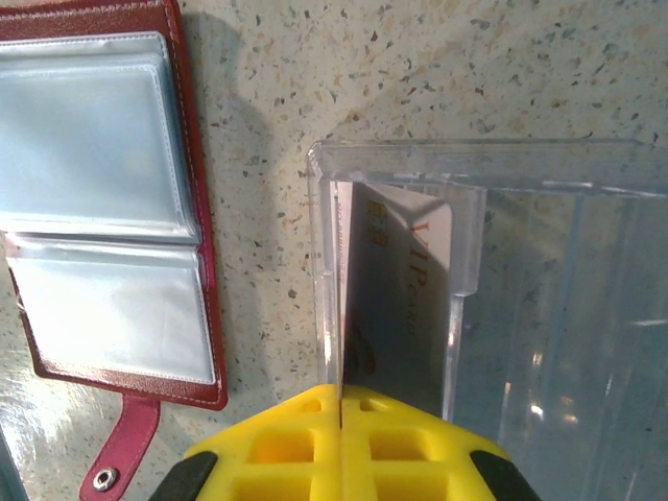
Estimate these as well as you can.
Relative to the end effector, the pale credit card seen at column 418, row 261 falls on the right.
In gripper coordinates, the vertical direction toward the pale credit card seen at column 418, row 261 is up.
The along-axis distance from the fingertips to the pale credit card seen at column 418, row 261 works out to 1.5 cm.
